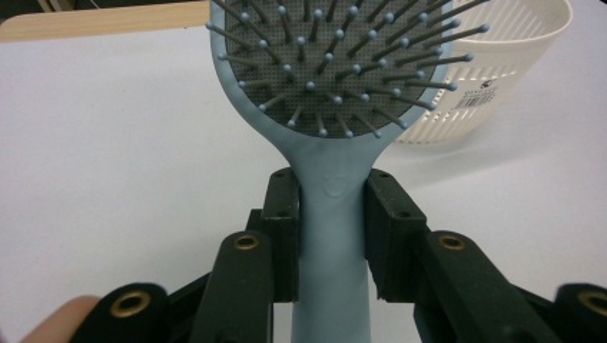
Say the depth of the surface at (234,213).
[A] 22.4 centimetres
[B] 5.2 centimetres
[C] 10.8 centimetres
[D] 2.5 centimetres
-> [A] 22.4 centimetres
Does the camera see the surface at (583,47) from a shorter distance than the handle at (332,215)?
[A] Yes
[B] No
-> [B] No
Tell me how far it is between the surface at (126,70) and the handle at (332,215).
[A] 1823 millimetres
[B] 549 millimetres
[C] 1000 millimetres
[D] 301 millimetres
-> [D] 301 millimetres
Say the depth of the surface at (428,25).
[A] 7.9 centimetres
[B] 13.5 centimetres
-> [A] 7.9 centimetres
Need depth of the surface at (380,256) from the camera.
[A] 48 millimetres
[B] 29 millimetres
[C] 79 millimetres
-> [C] 79 millimetres
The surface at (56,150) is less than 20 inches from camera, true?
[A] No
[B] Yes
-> [B] Yes
